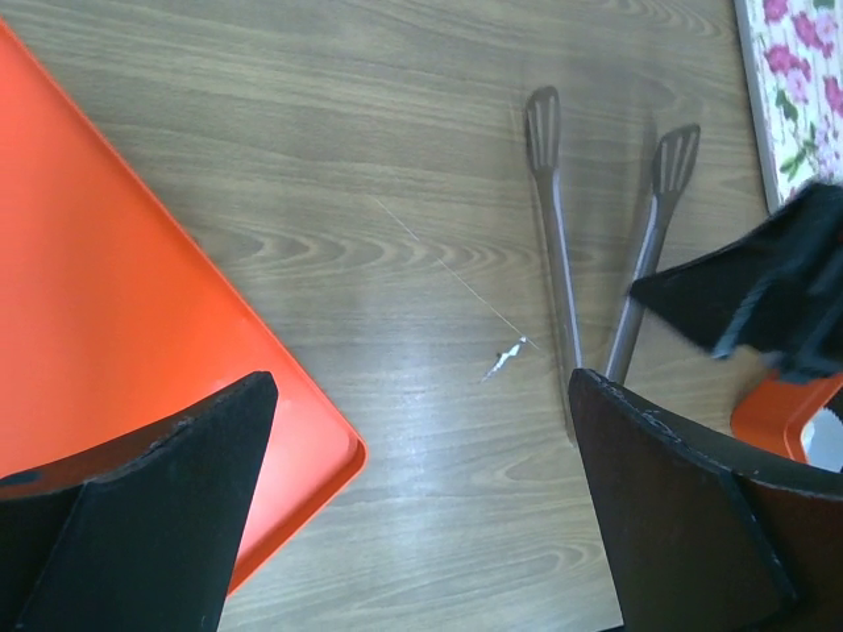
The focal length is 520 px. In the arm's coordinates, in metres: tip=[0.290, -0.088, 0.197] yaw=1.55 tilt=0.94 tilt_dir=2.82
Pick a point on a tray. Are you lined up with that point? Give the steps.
Tray: at (119, 356)
Going straight down, the gripper lands at: (309, 349)
Offset right in the image ≈ -0.105 m
Offset up in the image ≈ 0.000 m
Image right, in the arm's axes = (cos(yaw), sin(yaw)) = (cos(1.55), sin(1.55)) = (0.021, 1.000)
Image up, in the arm's axes = (-sin(yaw), cos(yaw)) = (-1.000, 0.021)
Move = offset right × image right + offset up × image up = -0.105 × (0.021, 1.000) + 0.000 × (-1.000, 0.021) = (-0.002, -0.105) m
Goal = tip + move = (0.290, -0.088) + (-0.002, -0.105) = (0.288, -0.193) m
Distance to move = √((-0.002)² + (-0.105)²) = 0.105 m
Lined up (within 0.02 m)? 0.105 ≥ 0.02, so no
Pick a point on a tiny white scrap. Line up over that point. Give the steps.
Tiny white scrap: at (507, 356)
Going straight down, the gripper lands at: (309, 349)
Offset right in the image ≈ 0.144 m
Offset up in the image ≈ -0.009 m
Image right, in the arm's axes = (cos(yaw), sin(yaw)) = (cos(1.55), sin(1.55)) = (0.021, 1.000)
Image up, in the arm's axes = (-sin(yaw), cos(yaw)) = (-1.000, 0.021)
Move = offset right × image right + offset up × image up = 0.144 × (0.021, 1.000) + (-0.009) × (-1.000, 0.021) = (0.012, 0.144) m
Goal = tip + move = (0.290, -0.088) + (0.012, 0.144) = (0.302, 0.056) m
Distance to move = √(0.012² + 0.144²) = 0.144 m
Lined up before the move (within 0.02 m)? 0.144 ≥ 0.02, so no
